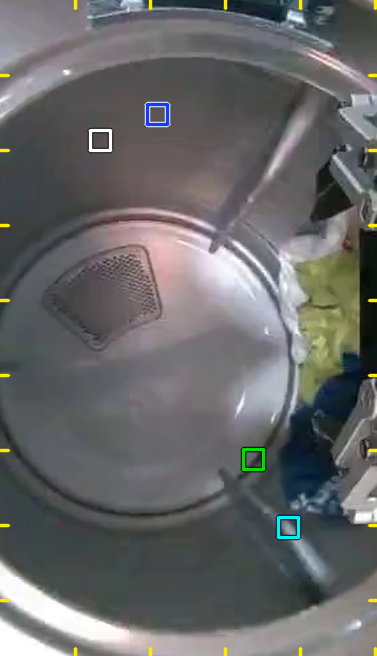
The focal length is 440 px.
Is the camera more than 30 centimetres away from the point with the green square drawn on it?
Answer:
No.
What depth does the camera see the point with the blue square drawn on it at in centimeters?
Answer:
7.1 centimetres, roughly.
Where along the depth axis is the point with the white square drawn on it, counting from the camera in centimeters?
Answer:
I'd estimate 7.8 centimetres.
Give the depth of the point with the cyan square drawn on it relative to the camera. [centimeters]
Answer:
Around 7.1 centimetres.
